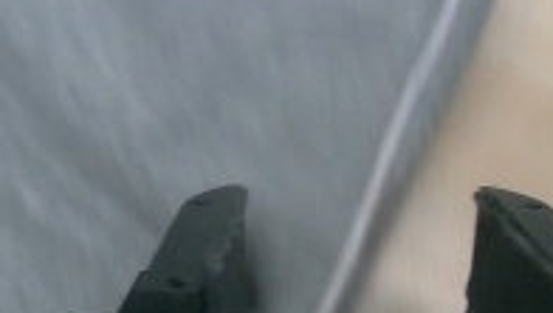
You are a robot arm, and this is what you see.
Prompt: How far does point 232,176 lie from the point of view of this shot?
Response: about 14.8 cm

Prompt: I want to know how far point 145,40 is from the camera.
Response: about 16.6 cm

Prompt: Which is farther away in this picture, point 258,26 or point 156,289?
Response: point 258,26

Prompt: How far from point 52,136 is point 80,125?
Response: about 0.7 cm

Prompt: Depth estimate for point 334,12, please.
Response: about 17.0 cm

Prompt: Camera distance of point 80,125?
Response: about 15.5 cm

